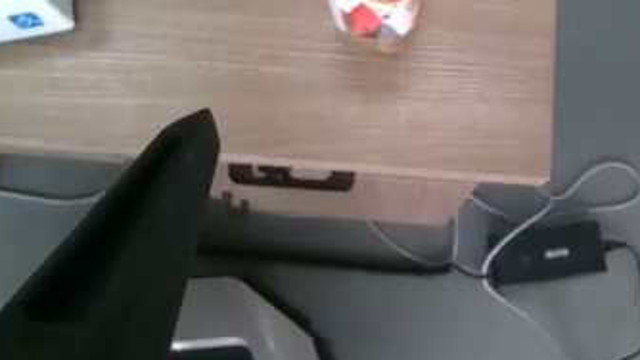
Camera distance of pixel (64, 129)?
Roughly 18.4 in.
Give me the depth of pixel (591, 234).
Close to 41.3 in.
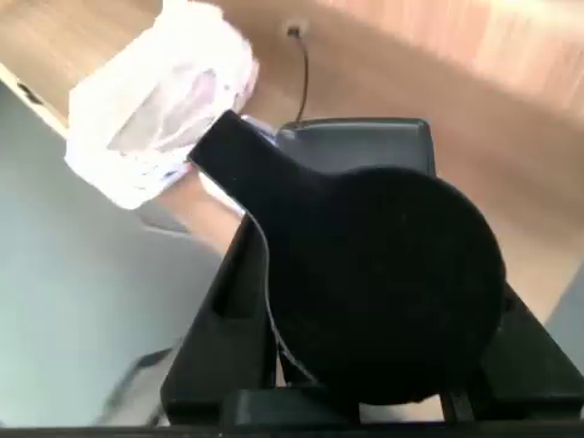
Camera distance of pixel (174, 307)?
Roughly 51.1 in.
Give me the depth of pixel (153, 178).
Close to 23.0 in.
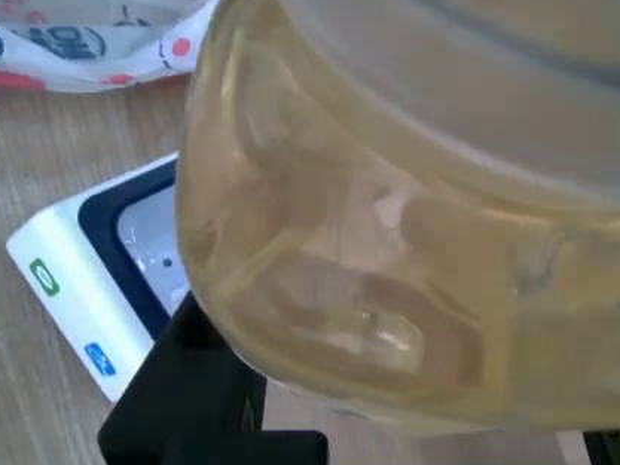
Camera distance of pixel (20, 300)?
Roughly 9.8 in.
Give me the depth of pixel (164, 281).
Close to 9.2 in.
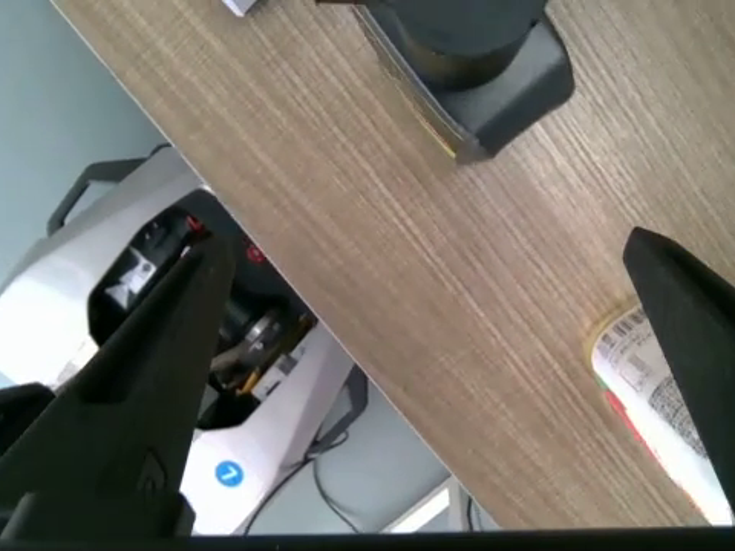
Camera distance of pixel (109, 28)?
Roughly 9.5 in.
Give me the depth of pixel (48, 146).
Close to 40.5 in.
